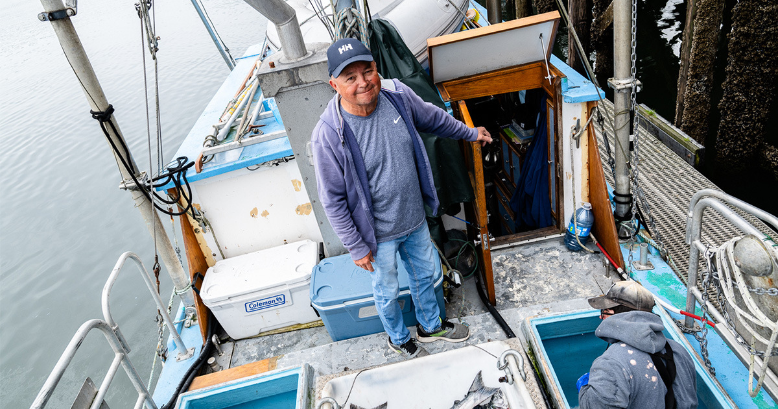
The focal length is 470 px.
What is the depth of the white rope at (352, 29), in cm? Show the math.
Edges: (337, 11), (369, 49)
Physical span: about 31.9 cm
Span in pixels = sqrt((369 - 337)^2 + (49 - 11)^2) = 50 px
Distance from the camera = focal length * physical span / span in pixels = 470 * 31.9 / 50 = 299.9 cm
